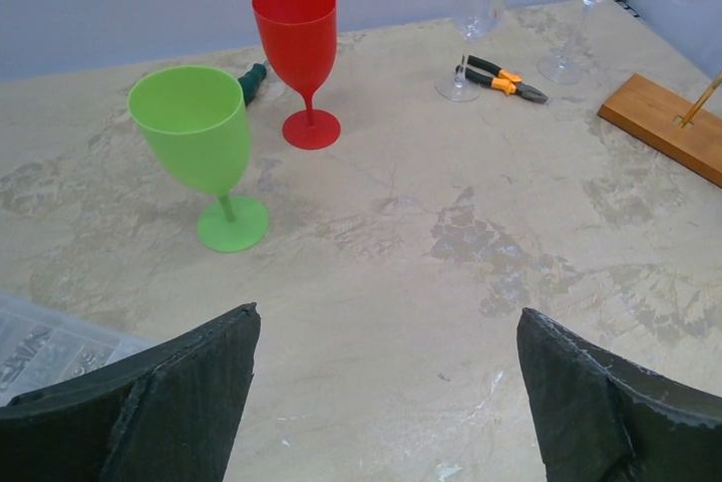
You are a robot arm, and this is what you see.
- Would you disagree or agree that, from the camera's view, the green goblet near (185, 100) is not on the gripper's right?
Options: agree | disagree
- agree
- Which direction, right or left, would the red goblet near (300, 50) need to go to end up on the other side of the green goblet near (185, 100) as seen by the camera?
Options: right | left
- left
